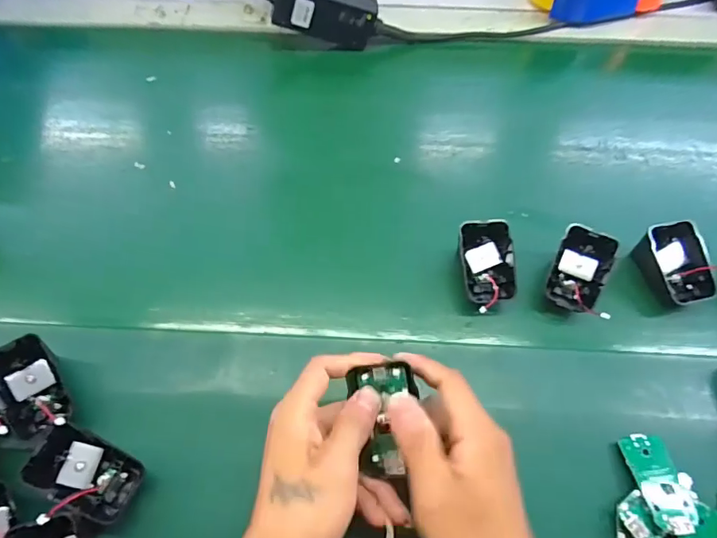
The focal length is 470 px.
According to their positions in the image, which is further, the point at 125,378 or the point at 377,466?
the point at 125,378

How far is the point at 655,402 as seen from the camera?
0.374 m

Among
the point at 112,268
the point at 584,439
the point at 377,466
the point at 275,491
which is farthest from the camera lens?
the point at 112,268

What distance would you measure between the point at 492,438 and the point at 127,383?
0.274 metres

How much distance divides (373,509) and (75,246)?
45.6 cm

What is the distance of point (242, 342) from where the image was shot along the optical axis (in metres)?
0.377

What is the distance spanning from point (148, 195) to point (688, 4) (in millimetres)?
755

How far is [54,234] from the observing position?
0.514 metres

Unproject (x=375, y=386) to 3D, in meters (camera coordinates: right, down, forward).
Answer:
(0.010, 0.075, 0.301)

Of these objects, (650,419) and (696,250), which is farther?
(696,250)

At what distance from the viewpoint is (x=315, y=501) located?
0.243 meters

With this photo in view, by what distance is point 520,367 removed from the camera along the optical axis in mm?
380

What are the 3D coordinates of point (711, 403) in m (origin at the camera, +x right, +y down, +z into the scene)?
(0.271, 0.104, 0.374)

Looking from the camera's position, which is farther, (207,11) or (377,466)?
(207,11)

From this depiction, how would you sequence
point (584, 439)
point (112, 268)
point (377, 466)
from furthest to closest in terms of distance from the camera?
point (112, 268) → point (584, 439) → point (377, 466)

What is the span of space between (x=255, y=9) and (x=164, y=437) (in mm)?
514

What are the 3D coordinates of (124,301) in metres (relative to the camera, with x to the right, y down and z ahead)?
(-0.295, 0.041, 0.581)

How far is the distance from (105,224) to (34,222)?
81 mm

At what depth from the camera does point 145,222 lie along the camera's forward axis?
608 mm

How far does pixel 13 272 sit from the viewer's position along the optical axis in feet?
1.554

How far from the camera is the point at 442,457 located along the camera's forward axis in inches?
10.50

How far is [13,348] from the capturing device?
33.2 centimetres

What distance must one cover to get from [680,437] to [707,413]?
0.101 feet
